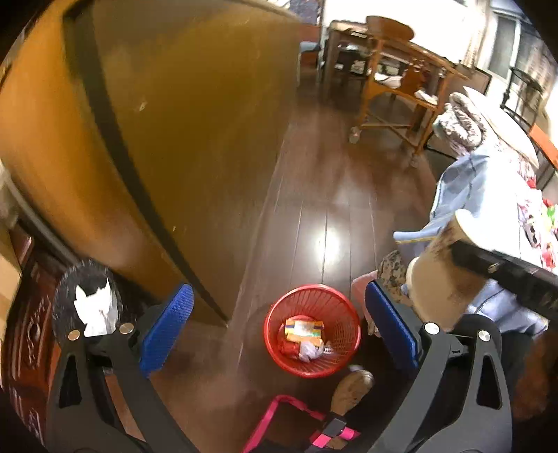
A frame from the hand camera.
**How far away from the viewer does the point at (349,274) sit, in centimeters? Roughly is fine. Write numbers in words.**
Sixty-nine centimetres.

**Of the point at (292,227) and the point at (122,185), which is a longer way from the camera?**
The point at (292,227).

**Please tell me the depth of the point at (215,272) as seen from the camera. I need it in centimeters. Roughly is fine. Write numbers in words.**
Thirty-three centimetres.

